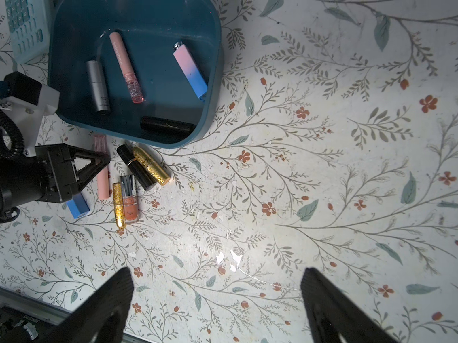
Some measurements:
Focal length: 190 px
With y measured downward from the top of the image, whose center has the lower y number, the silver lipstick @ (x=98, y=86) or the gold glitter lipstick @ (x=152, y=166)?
the silver lipstick
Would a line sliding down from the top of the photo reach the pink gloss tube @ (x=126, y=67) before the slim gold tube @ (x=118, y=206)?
yes
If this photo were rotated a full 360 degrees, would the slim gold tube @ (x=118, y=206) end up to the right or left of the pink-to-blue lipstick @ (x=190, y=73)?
left
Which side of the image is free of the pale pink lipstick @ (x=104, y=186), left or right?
right
